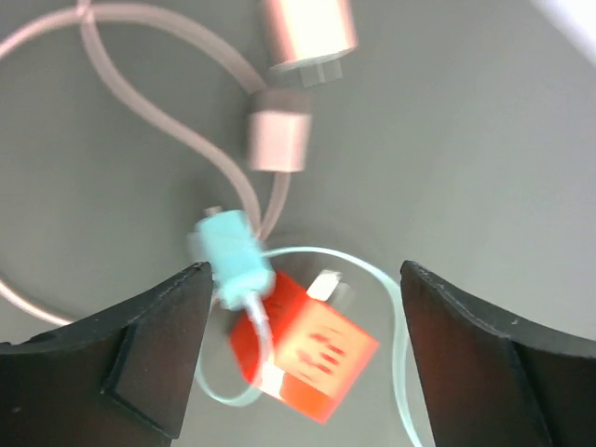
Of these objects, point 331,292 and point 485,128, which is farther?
point 485,128

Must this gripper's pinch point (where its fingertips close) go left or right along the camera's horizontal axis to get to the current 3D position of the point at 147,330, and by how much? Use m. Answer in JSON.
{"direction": "left", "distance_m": 0.041}

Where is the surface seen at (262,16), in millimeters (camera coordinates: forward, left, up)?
(229, 26, 132)

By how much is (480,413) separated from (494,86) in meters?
0.30

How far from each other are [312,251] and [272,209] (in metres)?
0.04

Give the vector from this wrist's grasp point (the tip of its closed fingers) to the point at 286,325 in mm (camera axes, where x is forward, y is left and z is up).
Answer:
(52, 10, -37)

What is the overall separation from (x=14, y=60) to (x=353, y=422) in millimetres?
331

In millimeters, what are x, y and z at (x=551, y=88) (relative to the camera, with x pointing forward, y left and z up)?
(334, -231, 126)

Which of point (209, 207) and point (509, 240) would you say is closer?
point (209, 207)

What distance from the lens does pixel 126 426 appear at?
0.08 metres

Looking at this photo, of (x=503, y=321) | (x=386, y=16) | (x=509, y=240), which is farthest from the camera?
(x=509, y=240)

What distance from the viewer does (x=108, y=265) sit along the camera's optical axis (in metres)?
0.21

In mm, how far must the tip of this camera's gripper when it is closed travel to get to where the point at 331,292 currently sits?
130

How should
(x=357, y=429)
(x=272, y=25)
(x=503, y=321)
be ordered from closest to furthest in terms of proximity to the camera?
(x=503, y=321) → (x=272, y=25) → (x=357, y=429)

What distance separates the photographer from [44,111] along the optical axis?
7.64 inches

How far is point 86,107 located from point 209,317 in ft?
0.48

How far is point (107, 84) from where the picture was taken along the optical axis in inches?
8.01

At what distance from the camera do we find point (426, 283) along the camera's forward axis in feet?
0.39

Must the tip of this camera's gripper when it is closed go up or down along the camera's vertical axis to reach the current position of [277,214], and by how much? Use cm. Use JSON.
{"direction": "up", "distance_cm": 2.6}

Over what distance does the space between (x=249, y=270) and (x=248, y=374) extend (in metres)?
0.06

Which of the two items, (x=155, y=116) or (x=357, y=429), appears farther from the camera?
(x=357, y=429)

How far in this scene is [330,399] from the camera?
0.703ft

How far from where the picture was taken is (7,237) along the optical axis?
0.20m

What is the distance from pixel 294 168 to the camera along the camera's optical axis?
0.21 m

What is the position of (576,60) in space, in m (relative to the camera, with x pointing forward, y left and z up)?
(0.342, -0.260, 0.155)

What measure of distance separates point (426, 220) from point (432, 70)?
118mm

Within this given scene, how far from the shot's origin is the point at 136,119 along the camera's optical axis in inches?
8.30
